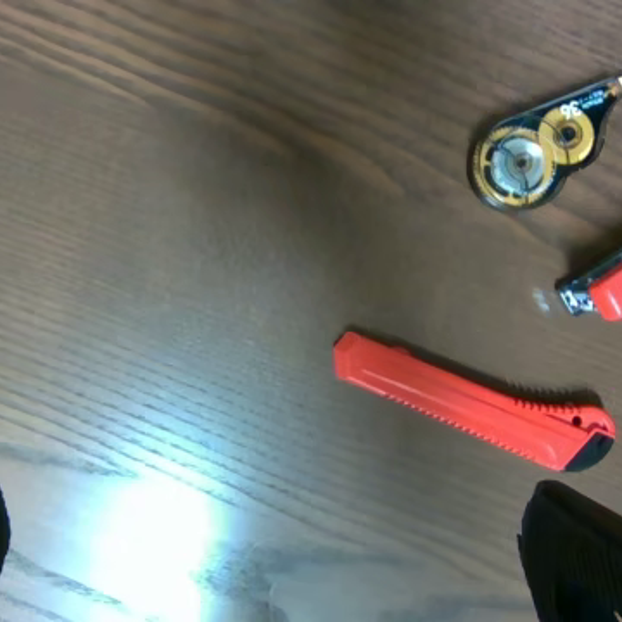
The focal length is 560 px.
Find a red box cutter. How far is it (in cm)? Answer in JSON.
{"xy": [560, 434], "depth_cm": 28.1}
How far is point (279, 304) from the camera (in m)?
0.290
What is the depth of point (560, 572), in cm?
8.4
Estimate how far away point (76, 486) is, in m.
0.290
